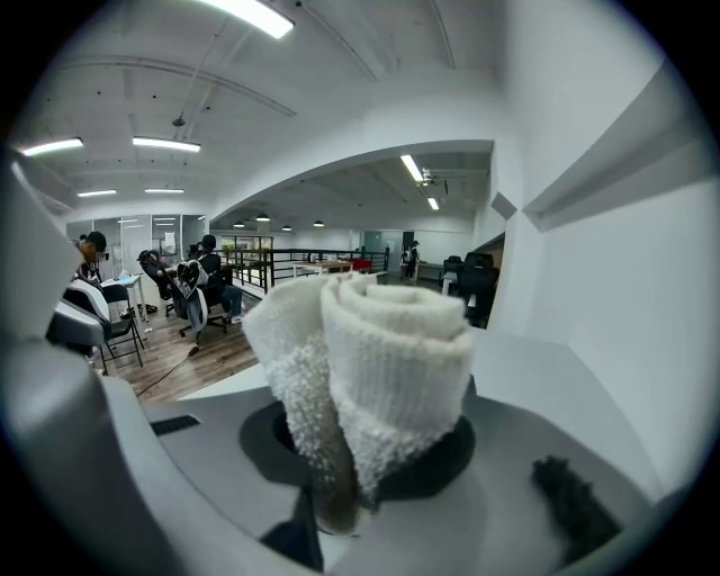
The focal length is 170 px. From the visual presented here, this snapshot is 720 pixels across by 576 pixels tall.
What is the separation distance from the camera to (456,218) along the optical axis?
5068 millimetres

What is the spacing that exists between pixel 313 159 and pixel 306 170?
0.183m

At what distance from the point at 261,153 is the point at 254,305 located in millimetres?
3108

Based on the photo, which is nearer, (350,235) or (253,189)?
(253,189)

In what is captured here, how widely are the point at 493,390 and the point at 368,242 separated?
596.1cm

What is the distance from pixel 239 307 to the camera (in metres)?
2.298

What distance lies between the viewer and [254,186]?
9.281 ft

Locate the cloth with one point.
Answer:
(376,366)

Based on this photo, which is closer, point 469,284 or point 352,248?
point 469,284

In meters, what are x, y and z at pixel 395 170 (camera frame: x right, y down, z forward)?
(0.934, -3.418, 4.176)

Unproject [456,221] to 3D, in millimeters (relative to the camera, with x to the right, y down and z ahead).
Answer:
(3182, -2365, 5090)

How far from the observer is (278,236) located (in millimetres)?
5421

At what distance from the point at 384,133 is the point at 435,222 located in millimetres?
4727

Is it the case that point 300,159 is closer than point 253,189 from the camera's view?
Yes

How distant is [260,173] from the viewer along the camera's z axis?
2.684m

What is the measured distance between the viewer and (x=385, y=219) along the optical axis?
18.879 ft

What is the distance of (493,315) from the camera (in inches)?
53.40

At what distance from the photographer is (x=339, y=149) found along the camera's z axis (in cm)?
171.6
